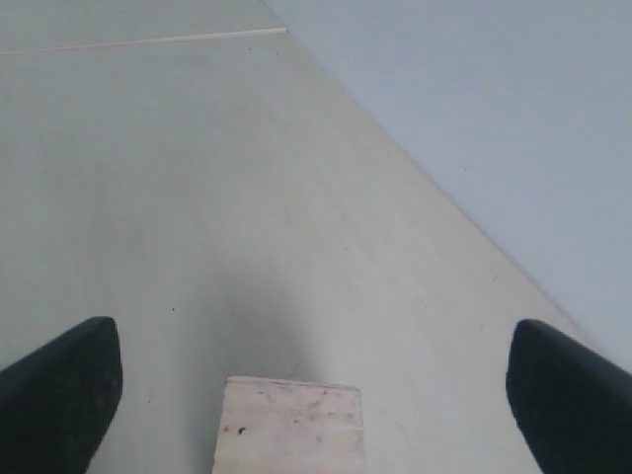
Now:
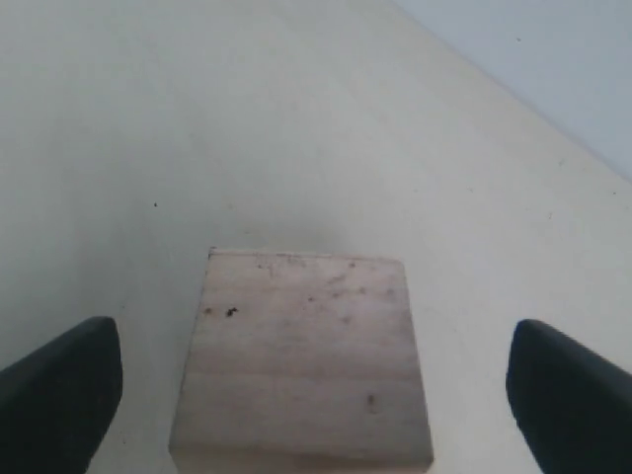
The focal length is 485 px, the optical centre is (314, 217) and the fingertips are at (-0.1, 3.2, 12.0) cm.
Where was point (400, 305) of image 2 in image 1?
[356, 427]
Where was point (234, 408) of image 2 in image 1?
out of view
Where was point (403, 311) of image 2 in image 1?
[358, 432]
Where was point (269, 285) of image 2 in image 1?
[267, 409]
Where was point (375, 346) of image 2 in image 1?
[338, 459]
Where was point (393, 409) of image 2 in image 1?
out of view
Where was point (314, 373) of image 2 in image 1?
out of view
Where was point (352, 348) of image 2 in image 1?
[322, 461]
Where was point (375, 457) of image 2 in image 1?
out of view
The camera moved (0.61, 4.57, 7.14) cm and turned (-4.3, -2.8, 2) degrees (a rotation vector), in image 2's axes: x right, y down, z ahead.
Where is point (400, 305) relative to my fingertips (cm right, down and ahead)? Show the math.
Same point in image 1: (356, 427)
Lens distortion: small
Corrected for the turn = (356, 427) rotated by (4.3, 2.8, -2) degrees = (385, 384)
Parallax in y = 384 − 305 = 79 px
Pixels from centre = 384 − 217 = 167 px
Depth = (focal length × move down − pixels from centre × move ahead) ÷ parallax = (485 × 4.57 − 167 × 7.14) ÷ 79 = (2216.45 − 1192.38) ÷ 79 = 1024.07 ÷ 79 = 13.0 cm
Right of the camera = (x − centre x) × depth ÷ focal length = (400 − 314) × 13.0 ÷ 485 = 2.3 cm
Down from the camera = (y − centre y) × depth ÷ focal length = (305 − 217) × 13.0 ÷ 485 = 2.4 cm
From the fingertips = (right, down, depth) − fingertips = (2.3, 2.4, 13.0) − (-0.1, 3.2, 12.0) = (2.4, -0.8, 1.0) cm
If I closed now, would that point be between the fingertips? maybe
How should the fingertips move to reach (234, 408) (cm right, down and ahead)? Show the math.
Same point in image 1: out of view, so can't triangulate
Estimated depth ≈ 12.2 cm
Right of the camera = (x − centre x) × depth ÷ focal length = (234 − 314) × 12.2 ÷ 485 = -2.0 cm
Down from the camera = (y − centre y) × depth ÷ focal length = (408 − 217) × 12.2 ÷ 485 = 4.8 cm
From the fingertips = (right, down, depth) − fingertips = (-2.0, 4.8, 12.2) − (-0.1, 3.2, 12.0) = (-1.9, 1.6, 0.2) cm
If I closed now, would that point be between the fingertips? maybe
